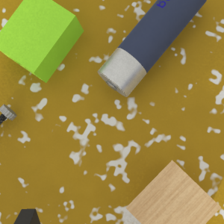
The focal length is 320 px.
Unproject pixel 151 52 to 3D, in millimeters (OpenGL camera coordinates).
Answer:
(21, 31, -173)

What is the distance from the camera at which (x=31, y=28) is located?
0.612ft

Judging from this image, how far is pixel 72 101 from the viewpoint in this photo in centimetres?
19.3

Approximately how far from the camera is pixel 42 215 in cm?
18.2

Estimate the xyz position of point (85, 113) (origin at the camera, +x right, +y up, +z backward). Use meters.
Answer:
(-0.015, -0.001, -0.191)

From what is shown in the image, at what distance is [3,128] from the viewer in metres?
0.197

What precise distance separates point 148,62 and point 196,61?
0.031m

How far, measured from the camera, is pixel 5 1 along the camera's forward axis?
21.4cm

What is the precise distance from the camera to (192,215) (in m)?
0.140

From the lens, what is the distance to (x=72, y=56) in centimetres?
19.9

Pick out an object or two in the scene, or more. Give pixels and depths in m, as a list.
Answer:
- battery [153,34]: 0.172 m
- cube [173,207]: 0.142 m
- block [39,35]: 0.185 m

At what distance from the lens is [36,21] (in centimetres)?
18.7
